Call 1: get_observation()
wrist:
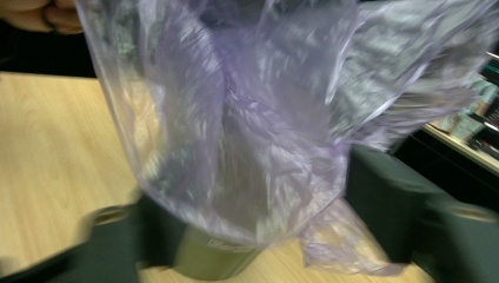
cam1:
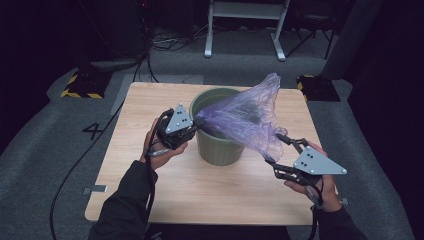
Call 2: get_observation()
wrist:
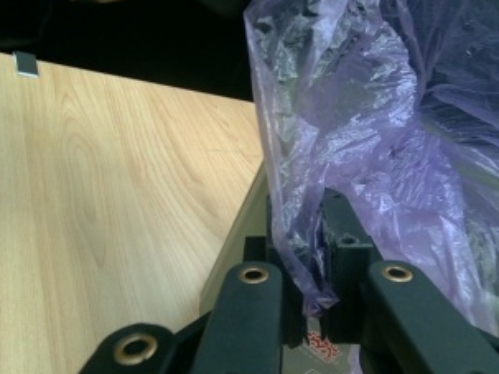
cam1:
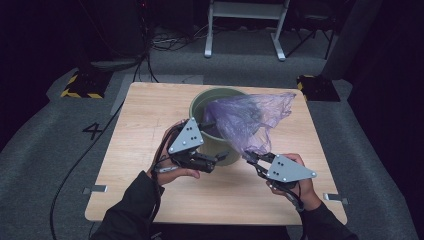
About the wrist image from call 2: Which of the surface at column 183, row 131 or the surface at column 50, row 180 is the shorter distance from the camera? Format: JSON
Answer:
{"answer": "surface at column 50, row 180"}
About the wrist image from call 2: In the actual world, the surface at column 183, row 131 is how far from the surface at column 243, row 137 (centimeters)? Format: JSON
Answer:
{"answer_cm": 9.8}
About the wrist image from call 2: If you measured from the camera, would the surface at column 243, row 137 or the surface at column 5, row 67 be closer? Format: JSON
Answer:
{"answer": "surface at column 5, row 67"}
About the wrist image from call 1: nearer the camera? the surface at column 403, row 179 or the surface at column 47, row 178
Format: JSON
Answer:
{"answer": "surface at column 403, row 179"}
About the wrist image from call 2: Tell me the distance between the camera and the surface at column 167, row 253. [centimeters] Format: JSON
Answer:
{"answer_cm": 33.4}
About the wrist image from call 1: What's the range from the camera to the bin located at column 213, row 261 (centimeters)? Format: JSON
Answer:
{"answer_cm": 26.5}
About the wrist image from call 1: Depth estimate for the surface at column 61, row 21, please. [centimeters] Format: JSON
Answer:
{"answer_cm": 23.2}
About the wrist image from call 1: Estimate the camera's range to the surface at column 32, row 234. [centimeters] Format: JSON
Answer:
{"answer_cm": 25.7}
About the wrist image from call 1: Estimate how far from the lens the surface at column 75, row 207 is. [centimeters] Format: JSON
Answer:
{"answer_cm": 29.8}
